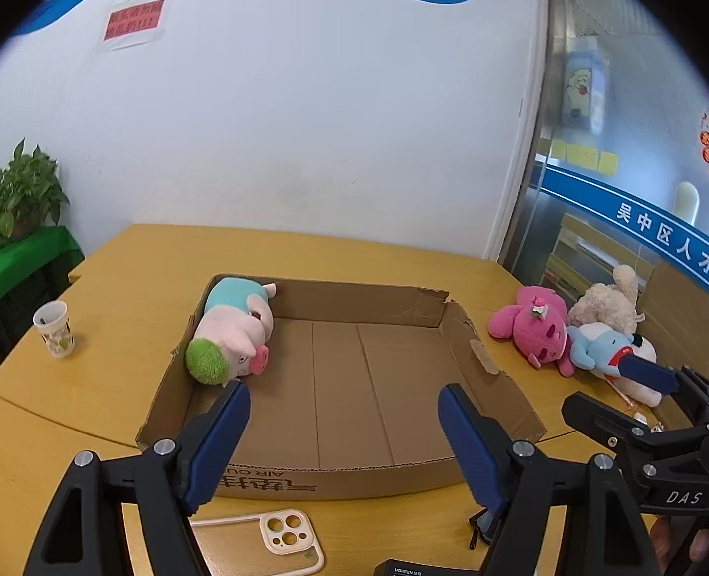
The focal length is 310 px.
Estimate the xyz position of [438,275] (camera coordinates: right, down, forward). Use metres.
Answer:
(0.249, -0.038, 0.883)

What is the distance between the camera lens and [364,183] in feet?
3.077

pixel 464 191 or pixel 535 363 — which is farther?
pixel 464 191

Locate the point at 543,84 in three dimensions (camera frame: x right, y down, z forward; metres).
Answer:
(0.715, -0.771, 0.800)

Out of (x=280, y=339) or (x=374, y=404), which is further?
(x=280, y=339)

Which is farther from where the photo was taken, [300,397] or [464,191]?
[464,191]

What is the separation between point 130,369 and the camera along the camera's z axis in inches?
13.82

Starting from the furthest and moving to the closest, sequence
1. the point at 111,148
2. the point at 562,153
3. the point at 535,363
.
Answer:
1. the point at 562,153
2. the point at 111,148
3. the point at 535,363

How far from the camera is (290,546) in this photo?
8.09 inches

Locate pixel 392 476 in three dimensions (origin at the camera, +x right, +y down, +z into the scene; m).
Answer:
(0.038, 0.177, 0.248)

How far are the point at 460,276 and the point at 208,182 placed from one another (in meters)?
0.839

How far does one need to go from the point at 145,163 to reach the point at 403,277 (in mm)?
894

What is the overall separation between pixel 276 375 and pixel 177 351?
0.152m

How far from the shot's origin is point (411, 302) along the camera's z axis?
58.0cm

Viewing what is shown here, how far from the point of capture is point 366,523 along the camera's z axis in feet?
0.823

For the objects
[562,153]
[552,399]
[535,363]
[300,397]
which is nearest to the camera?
[300,397]

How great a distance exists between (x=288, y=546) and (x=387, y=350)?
0.357m

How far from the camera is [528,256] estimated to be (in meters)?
1.053

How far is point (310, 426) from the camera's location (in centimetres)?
34.9

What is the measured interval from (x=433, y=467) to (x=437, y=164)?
3.028ft

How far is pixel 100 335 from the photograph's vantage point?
38.7 cm

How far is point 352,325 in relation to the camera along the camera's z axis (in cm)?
56.5

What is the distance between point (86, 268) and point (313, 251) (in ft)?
2.100
